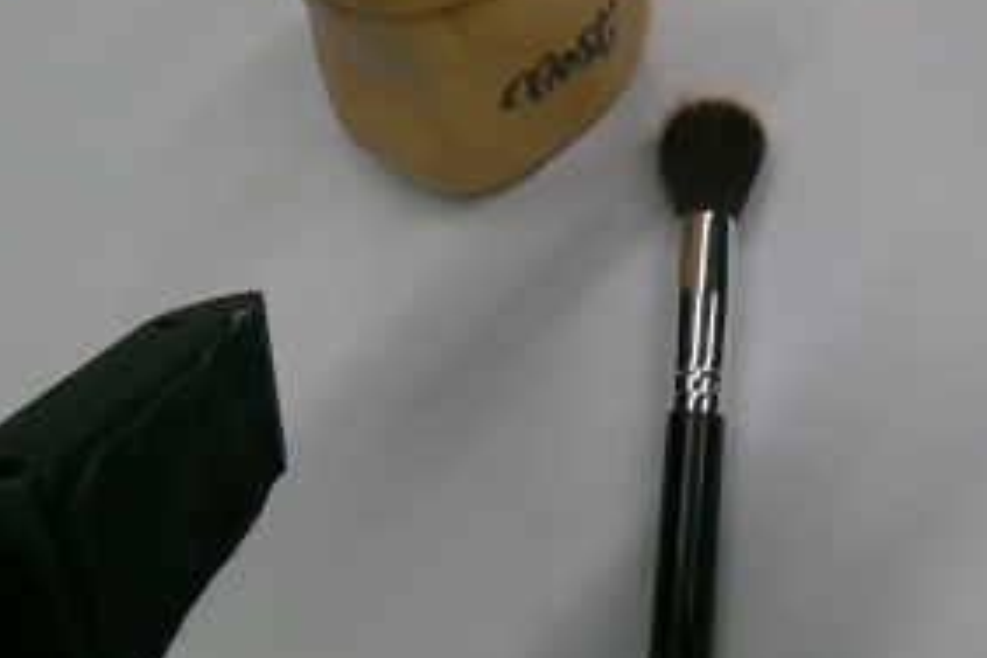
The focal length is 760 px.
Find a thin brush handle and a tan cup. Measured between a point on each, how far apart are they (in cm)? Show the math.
Thin brush handle: pixel (680, 656), depth: about 13.7 cm
Tan cup: pixel (477, 8), depth: about 14.2 cm
Offset in the image plane: about 12.5 cm
Depth offset = 14.2 - 13.7 = 0.5 cm
Total distance = sqrt(offset in the image plane^2 + depth offset^2) = sqrt(12.5^2 + 0.5^2) = 12.5 cm
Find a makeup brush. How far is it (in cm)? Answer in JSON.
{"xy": [712, 134], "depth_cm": 17.2}
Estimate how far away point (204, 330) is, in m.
0.08
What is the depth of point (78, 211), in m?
0.20
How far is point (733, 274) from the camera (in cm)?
16.8
